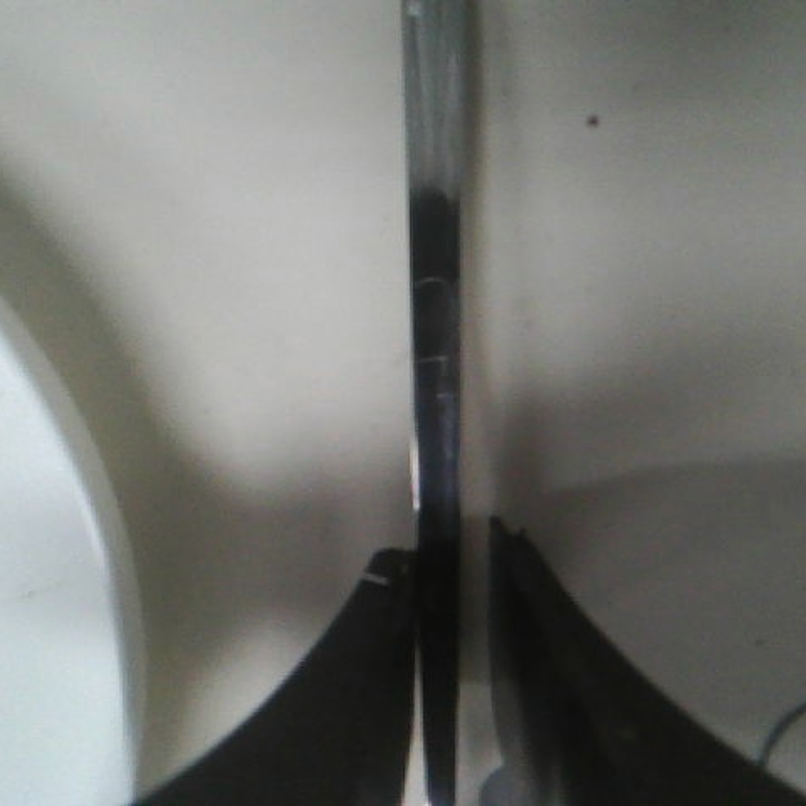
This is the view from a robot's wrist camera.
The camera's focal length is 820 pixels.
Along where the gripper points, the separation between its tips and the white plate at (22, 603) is 1 centimeter.
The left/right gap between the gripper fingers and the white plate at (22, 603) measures 7 centimeters left.
